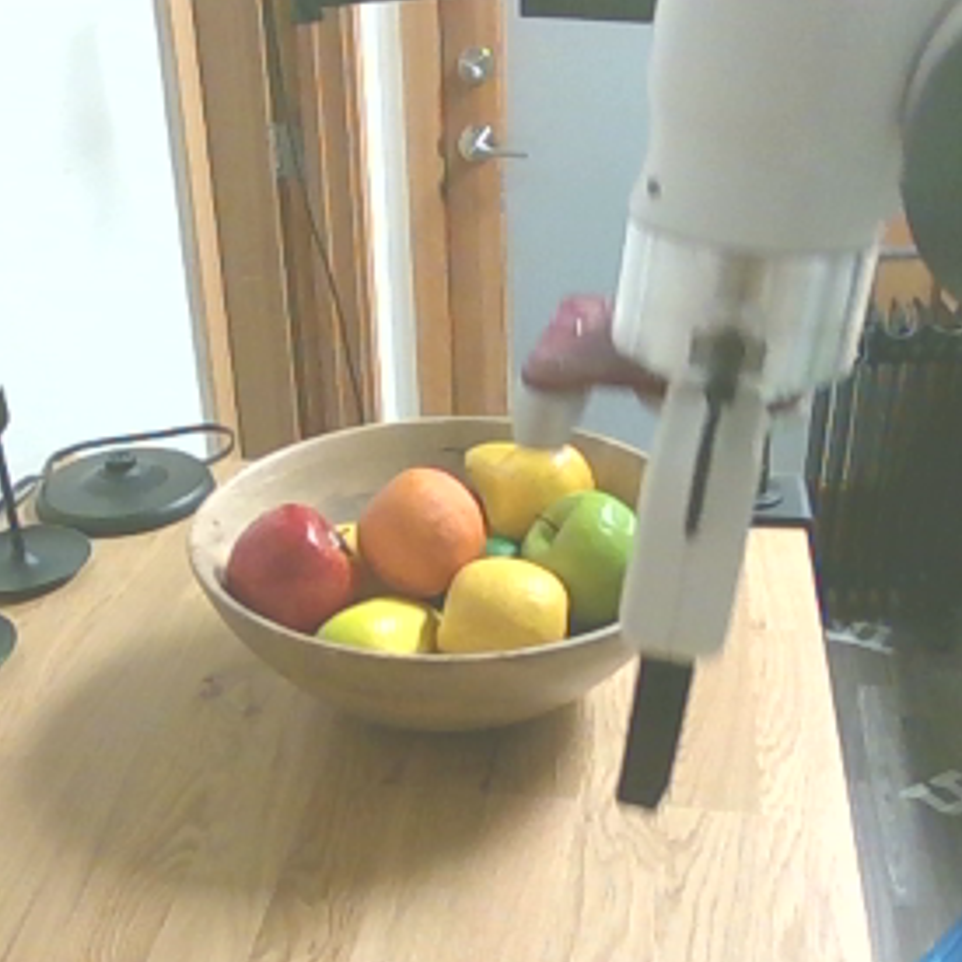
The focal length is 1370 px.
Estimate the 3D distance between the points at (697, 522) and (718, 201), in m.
0.105
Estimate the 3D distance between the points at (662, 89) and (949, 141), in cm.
11.3
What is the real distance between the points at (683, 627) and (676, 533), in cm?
3.2
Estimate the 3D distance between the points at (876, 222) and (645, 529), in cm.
12.7
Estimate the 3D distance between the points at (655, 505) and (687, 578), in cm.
2.6
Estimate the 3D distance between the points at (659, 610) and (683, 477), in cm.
4.5
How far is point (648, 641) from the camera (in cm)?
45.0
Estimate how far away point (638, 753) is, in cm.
52.8
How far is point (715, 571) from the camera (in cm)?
43.4
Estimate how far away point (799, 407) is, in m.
0.486
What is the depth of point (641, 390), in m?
0.500
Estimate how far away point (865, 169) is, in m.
0.433
